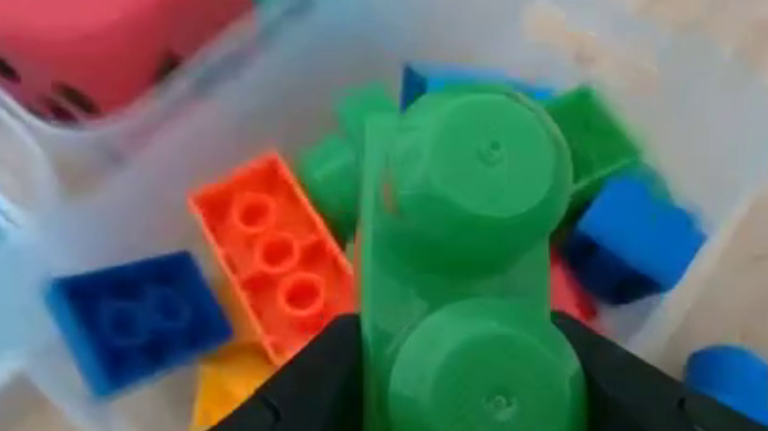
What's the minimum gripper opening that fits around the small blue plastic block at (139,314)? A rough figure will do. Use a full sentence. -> The real width of the small blue plastic block at (139,314) is roughly 4 centimeters.
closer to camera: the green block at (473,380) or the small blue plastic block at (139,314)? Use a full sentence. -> Of the two, the green block at (473,380) and the small blue plastic block at (139,314), the one nearest the camera is the green block.
